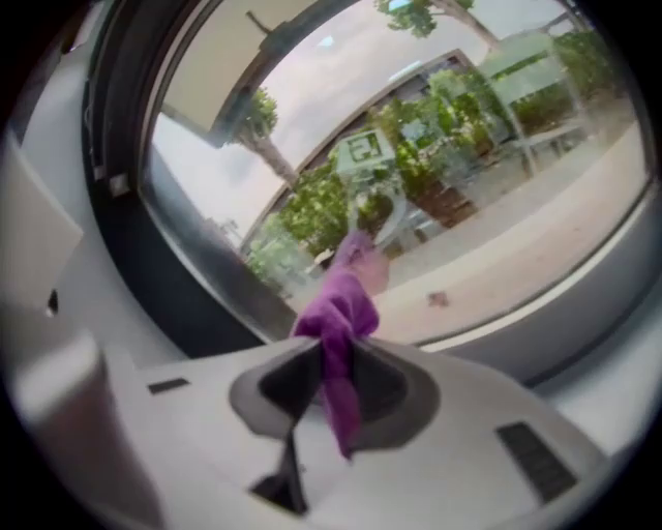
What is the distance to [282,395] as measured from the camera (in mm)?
63

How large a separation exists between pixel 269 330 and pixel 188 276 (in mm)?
202

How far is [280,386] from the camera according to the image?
0.063 meters

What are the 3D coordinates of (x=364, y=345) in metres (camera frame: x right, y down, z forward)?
(0.018, 0.051, 0.087)

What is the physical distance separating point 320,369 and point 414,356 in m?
0.065

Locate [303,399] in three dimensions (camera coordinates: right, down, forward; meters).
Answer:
(-0.019, 0.087, 0.079)

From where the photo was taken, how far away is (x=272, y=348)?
77 millimetres

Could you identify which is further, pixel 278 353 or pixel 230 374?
pixel 278 353

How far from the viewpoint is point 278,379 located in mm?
61

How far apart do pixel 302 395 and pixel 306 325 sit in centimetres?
4.6

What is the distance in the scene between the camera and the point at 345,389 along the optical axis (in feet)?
0.312

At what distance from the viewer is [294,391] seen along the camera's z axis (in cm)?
7.1

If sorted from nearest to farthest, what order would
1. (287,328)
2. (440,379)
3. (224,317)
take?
1. (440,379)
2. (224,317)
3. (287,328)

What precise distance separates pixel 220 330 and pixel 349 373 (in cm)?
28.7

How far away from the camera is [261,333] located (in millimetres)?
296

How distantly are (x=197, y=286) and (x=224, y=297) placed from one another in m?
0.061

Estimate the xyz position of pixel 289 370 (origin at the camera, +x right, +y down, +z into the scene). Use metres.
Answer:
(-0.023, 0.055, 0.068)

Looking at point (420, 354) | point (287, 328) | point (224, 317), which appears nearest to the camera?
point (420, 354)

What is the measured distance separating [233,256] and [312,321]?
38.7 centimetres

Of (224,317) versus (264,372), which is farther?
(224,317)

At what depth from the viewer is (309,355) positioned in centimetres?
8.6

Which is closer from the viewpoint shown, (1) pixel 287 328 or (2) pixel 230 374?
(2) pixel 230 374

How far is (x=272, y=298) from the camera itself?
40.9 centimetres
